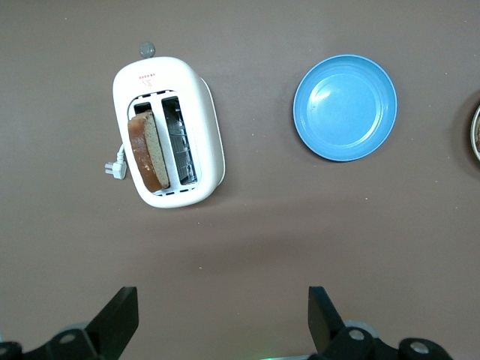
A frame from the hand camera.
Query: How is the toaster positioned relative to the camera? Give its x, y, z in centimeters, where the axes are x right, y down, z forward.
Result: (-11.4, -13.8, 41.3)
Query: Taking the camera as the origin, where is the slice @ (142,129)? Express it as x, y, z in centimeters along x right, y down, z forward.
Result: (-12.5, -6.8, 36.4)
